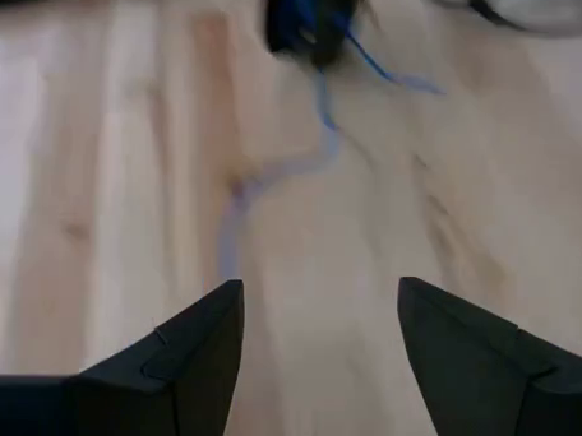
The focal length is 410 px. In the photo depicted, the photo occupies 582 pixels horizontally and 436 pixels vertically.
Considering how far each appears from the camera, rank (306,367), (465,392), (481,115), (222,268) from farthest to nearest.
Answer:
1. (481,115)
2. (222,268)
3. (306,367)
4. (465,392)

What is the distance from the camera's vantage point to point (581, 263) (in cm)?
18.3

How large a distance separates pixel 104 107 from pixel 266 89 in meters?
0.105

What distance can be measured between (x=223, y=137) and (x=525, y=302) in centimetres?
17.5

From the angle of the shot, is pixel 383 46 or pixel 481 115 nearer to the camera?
pixel 481 115

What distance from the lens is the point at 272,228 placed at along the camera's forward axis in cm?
20.8

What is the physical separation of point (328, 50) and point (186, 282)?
0.527 ft

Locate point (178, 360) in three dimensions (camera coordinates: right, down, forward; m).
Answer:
(-0.017, 0.022, 0.063)

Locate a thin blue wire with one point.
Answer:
(236, 214)

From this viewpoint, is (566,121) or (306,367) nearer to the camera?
(306,367)

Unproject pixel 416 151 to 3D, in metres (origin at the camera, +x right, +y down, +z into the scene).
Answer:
(0.067, -0.036, 0.221)

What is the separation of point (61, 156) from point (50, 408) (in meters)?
0.248

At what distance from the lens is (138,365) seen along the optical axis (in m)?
0.062

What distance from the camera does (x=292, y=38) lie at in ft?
0.830

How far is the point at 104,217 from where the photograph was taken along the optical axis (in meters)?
0.223

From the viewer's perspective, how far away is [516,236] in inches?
7.58

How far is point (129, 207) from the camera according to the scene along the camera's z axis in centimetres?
22.4

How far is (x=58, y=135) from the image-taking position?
25.5cm
